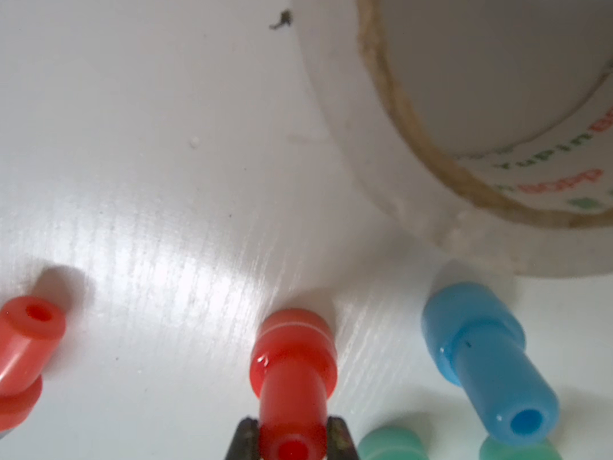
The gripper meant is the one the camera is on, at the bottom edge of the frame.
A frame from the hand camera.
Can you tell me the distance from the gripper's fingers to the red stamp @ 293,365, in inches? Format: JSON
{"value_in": 0.7}
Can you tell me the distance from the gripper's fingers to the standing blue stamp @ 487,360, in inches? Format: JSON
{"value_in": 2.1}
